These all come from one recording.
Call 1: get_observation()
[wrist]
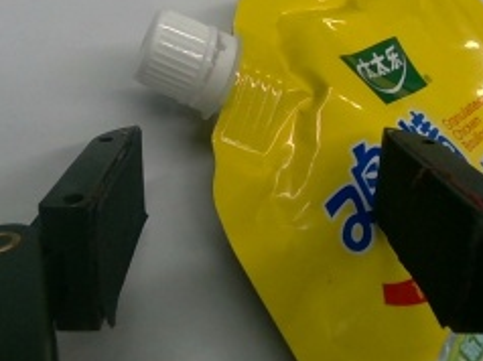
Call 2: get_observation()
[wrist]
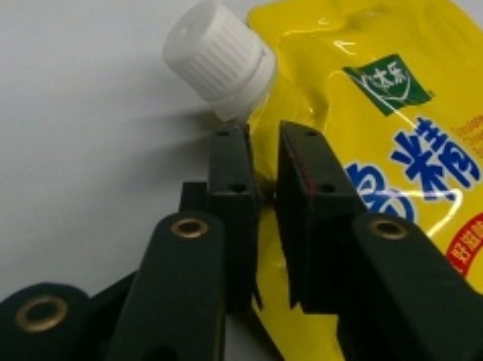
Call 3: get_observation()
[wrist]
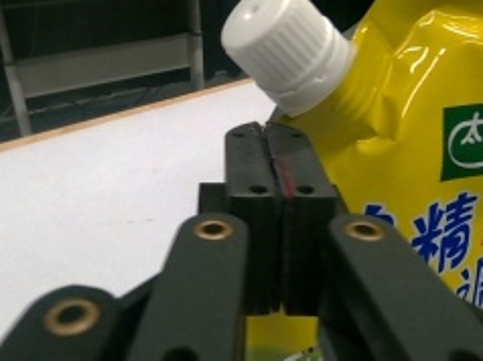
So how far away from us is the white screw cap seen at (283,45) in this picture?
roughly 0.104 m
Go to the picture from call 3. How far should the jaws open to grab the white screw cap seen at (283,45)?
roughly 0.023 m
